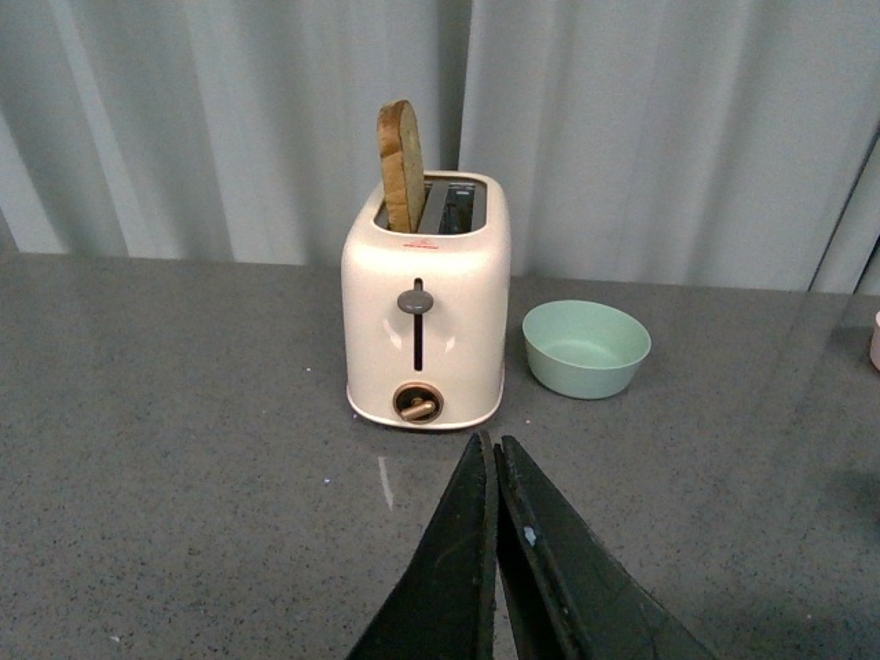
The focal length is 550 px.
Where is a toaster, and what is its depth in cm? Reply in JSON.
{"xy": [422, 292], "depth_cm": 36.6}
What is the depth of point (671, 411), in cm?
49.4
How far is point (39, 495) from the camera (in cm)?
39.7
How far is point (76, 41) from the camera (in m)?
0.585
